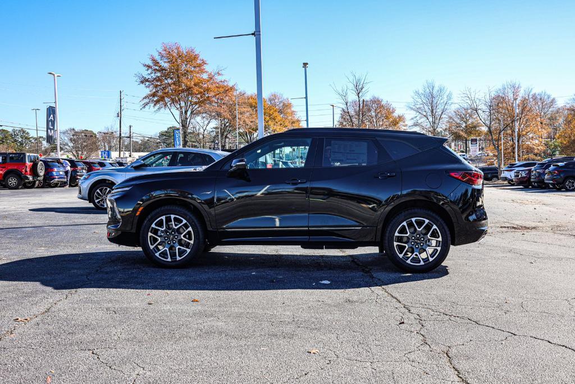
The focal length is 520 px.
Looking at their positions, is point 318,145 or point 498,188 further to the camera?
point 498,188

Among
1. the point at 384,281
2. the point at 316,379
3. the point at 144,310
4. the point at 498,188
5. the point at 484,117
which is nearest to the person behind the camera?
the point at 316,379

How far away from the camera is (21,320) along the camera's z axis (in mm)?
4371

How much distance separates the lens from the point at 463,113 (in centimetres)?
5634

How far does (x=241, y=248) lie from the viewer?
325 inches

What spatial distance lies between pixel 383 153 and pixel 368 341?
10.0ft

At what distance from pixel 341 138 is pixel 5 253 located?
529 cm

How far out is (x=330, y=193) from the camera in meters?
6.27

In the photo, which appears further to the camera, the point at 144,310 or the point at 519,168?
the point at 519,168

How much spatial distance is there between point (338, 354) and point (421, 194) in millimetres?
3087

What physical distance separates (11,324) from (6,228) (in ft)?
24.8

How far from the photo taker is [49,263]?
6.89m

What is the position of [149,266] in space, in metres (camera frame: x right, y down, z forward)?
(-1.79, 0.97, 6.74)

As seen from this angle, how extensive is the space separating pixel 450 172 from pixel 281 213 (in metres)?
2.10

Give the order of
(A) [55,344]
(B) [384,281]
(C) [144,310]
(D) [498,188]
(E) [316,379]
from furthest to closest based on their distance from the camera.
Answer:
(D) [498,188] → (B) [384,281] → (C) [144,310] → (A) [55,344] → (E) [316,379]

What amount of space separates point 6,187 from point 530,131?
47405 mm

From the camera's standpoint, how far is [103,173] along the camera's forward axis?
1461 centimetres

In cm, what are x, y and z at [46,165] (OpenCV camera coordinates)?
(-1315, -147, 2839)

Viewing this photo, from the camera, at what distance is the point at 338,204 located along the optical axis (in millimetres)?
6270

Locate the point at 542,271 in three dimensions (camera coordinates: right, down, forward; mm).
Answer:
(3146, 976, 6406)

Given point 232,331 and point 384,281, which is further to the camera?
point 384,281

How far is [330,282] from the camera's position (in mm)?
5820

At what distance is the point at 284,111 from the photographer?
226 ft
